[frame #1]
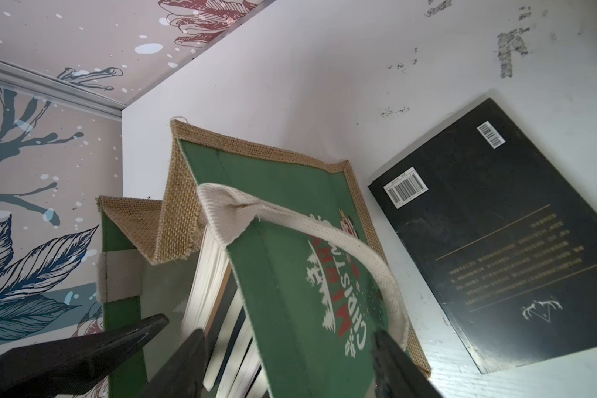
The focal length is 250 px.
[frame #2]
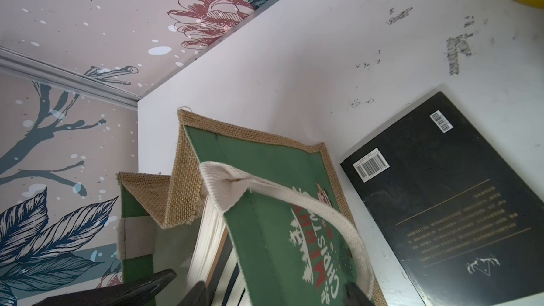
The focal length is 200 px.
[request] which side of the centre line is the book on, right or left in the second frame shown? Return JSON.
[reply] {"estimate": "right"}
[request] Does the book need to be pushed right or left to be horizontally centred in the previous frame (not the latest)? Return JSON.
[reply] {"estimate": "left"}
